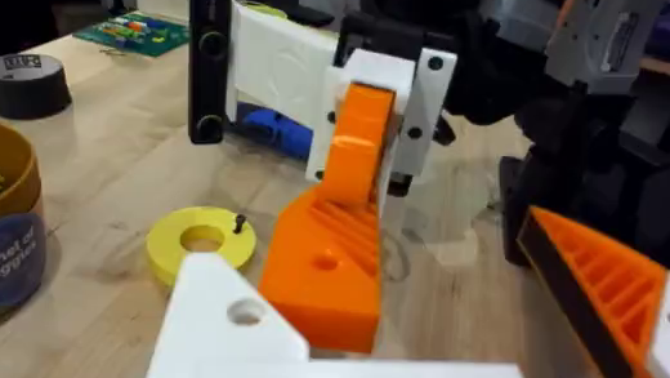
### depth from camera for pixel 77,116
Use mm. Roughly is fine. Say it as you would aloud.
Five hundred forty-nine millimetres.

### Is pixel 169,318 less than 200 millimetres from the camera?
Yes.

### Does pixel 36,120 appear deeper in the image than pixel 83,288?
Yes.

### Depth to pixel 472,201, please. Use mm. Roughly is fine. Say it as you would aloud.
Five hundred nineteen millimetres.

### Camera distance of pixel 611,321, in mm? Roughly is fine. Say it as you would aloud.
One hundred fifty-one millimetres.

### How far from pixel 83,288 is pixel 77,116, in mm? Roughly is fine. Say it as you would aloud.
Two hundred ninety millimetres.

### Kindly provide the distance between pixel 499,245 and pixel 36,120. Use mm. Roughly is fine. Say it as you would aloud.
Five hundred twenty-six millimetres.

